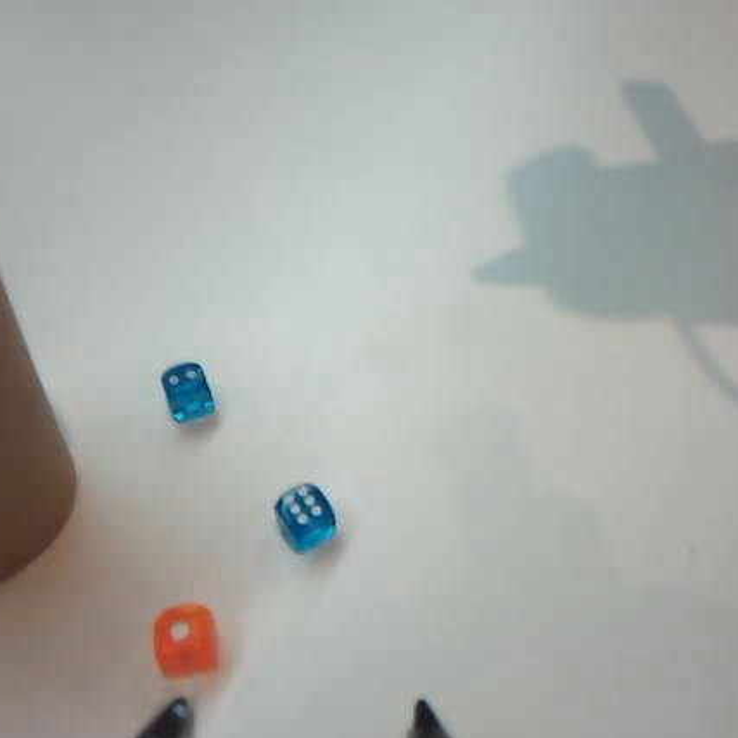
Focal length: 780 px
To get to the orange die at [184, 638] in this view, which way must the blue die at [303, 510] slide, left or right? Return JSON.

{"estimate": "left"}

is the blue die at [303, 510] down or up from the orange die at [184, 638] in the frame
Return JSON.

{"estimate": "up"}

